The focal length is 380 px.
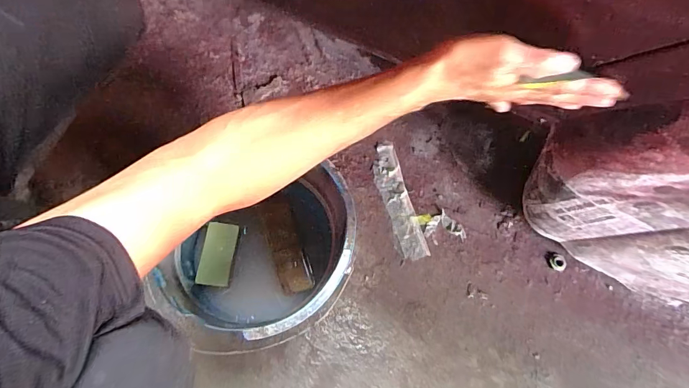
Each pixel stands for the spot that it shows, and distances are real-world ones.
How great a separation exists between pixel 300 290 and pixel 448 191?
387 mm

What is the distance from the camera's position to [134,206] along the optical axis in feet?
0.930

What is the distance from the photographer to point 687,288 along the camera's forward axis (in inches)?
25.76

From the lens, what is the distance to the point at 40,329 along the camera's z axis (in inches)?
8.47

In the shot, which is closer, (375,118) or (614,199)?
(375,118)

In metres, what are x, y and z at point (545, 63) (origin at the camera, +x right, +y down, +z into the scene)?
(0.180, -0.117, 0.342)

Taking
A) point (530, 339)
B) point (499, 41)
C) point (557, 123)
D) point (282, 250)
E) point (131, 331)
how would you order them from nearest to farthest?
point (131, 331)
point (499, 41)
point (557, 123)
point (282, 250)
point (530, 339)

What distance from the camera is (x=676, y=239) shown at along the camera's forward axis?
0.541m

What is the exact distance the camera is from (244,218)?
61.3cm

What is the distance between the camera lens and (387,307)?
2.257 feet

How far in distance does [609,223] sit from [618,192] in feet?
0.335

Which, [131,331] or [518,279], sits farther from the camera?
[518,279]

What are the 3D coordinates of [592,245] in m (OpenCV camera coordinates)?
(0.435, 0.090, 0.669)

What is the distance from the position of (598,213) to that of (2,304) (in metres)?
0.685

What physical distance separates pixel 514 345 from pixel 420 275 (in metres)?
0.204

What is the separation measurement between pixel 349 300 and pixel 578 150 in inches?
16.77

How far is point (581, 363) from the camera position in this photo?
2.249 ft

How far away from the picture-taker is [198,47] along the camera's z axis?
83.9 centimetres

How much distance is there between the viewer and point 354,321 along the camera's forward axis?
0.667 m

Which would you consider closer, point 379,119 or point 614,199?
point 379,119

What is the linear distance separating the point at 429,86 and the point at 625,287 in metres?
0.663

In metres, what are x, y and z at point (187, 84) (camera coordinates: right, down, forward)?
(-0.344, -0.239, 0.835)

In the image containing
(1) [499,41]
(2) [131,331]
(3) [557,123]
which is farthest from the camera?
(3) [557,123]
